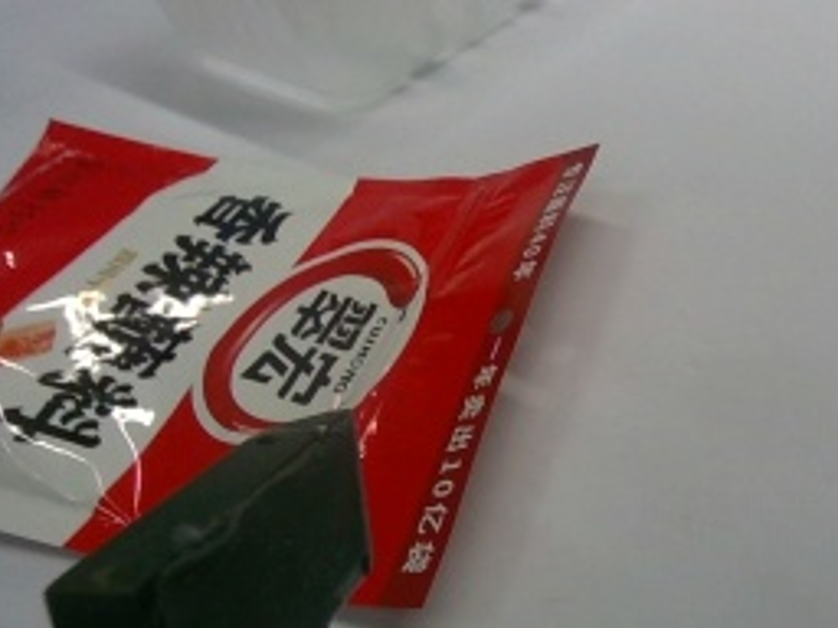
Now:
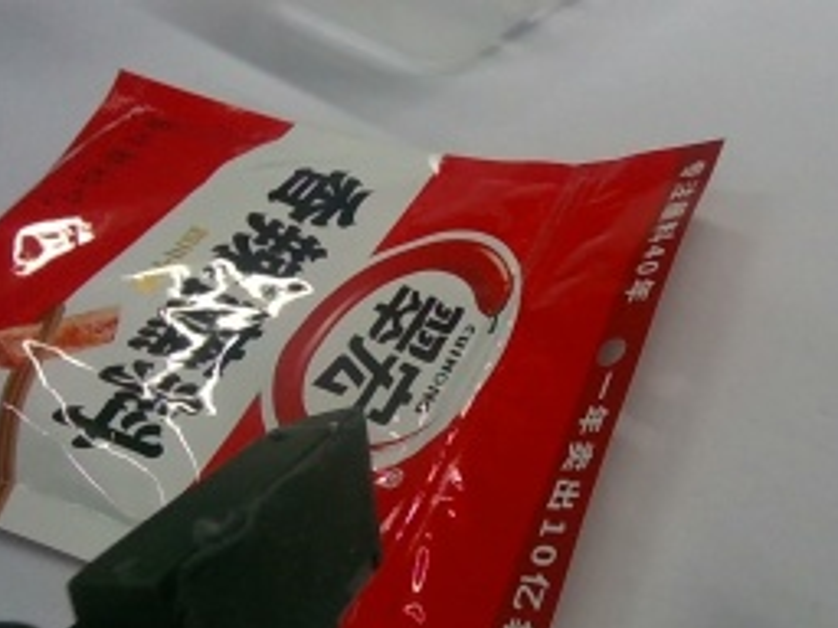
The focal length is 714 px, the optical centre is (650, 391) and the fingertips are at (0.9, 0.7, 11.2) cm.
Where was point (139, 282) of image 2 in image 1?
[74, 299]
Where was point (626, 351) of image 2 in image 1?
[513, 318]
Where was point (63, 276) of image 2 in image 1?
[1, 296]
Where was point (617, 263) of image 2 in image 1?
[506, 251]
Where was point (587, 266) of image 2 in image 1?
[482, 257]
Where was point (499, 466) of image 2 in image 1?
[406, 423]
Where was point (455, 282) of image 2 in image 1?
[370, 284]
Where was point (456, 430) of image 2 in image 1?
[370, 401]
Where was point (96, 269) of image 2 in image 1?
[32, 289]
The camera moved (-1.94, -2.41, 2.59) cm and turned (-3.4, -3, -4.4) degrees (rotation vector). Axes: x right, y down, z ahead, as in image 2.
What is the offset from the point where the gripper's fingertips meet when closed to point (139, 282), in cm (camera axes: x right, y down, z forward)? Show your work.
In image 1: (74, 299)
Lens distortion: small
Without the rotation = (74, 299) rotated by (3.4, 3, 4.4) degrees = (137, 219)
Parallax in y = 219 − 282 = -63 px
Pixels from centre = 219 − 391 = -172 px
Depth = (focal length × move down − pixels from centre × move ahead) ÷ parallax = (714 × (-2.41) − (-172) × 2.59) ÷ (-63) = (-1720.74 − (-445.48)) ÷ (-63) = -1275.26 ÷ (-63) = 20.2 cm
Right of the camera ≈ -14.6 cm
Down from the camera ≈ -3.1 cm
Offset = (right, down, depth) − fingertips = (-14.6, -3.1, 20.2) − (0.9, 0.7, 11.2) = (-15.5, -3.8, 9.0) cm
Between the fingers? no
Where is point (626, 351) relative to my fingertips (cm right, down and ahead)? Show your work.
In image 1: (513, 318)
Lens distortion: small
Without the rotation = (513, 318) rotated by (3.4, 3, 4.4) degrees = (558, 267)
Parallax in y = 267 − 351 = -84 px
Pixels from centre = 267 − 391 = -124 px
Depth = (focal length × move down − pixels from centre × move ahead) ÷ parallax = (714 × (-2.41) − (-124) × 2.59) ÷ (-84) = (-1720.74 − (-321.16)) ÷ (-84) = -1399.58 ÷ (-84) = 16.7 cm
Right of the camera = (x − centre x) × depth ÷ focal length = (626 − 650) × 16.7 ÷ 714 = -0.6 cm
Down from the camera = (y − centre y) × depth ÷ focal length = (351 − 391) × 16.7 ÷ 714 = -0.9 cm
Offset = (right, down, depth) − fingertips = (-0.6, -0.9, 16.7) − (0.9, 0.7, 11.2) = (-1.5, -1.6, 5.5) cm
Between the fingers? no
